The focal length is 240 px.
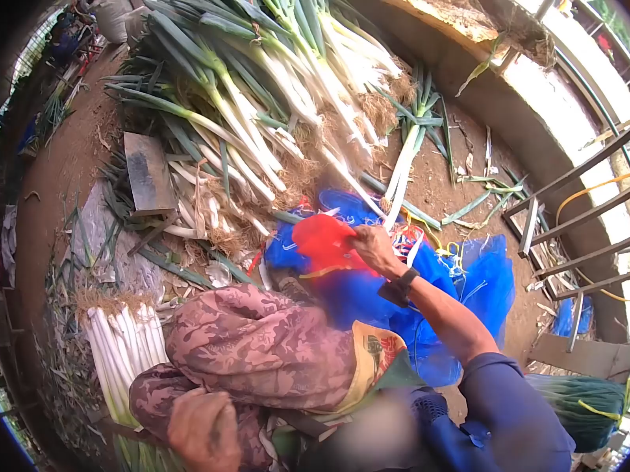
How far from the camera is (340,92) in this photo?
58.0 cm

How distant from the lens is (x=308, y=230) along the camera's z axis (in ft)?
1.961

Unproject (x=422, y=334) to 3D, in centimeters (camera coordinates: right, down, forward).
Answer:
(29.9, 27.7, 58.9)

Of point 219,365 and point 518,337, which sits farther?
point 518,337

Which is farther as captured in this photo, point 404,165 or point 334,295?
point 404,165

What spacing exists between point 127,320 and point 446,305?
73.0cm

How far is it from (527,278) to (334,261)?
0.845 metres

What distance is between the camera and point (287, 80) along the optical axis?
1.764ft

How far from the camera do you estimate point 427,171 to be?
0.777m

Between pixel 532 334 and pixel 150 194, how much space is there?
1586mm

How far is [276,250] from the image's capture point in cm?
71.3

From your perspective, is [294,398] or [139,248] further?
[139,248]

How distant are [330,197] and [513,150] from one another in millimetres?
847

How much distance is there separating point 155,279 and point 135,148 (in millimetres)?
493

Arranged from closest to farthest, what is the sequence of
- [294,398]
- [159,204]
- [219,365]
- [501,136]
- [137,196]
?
[219,365] < [294,398] < [137,196] < [159,204] < [501,136]

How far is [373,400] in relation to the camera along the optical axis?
12.89 inches

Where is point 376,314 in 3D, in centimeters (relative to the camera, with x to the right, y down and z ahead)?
(17.6, 22.6, 65.5)

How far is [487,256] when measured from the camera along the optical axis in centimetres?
71.4

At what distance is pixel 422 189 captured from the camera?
30.17 inches

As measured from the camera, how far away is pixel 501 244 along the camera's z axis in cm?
71.5

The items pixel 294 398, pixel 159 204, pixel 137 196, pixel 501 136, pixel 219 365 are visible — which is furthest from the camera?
pixel 501 136

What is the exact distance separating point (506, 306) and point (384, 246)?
0.592 m

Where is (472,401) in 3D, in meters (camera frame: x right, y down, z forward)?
(0.198, 0.211, 0.204)
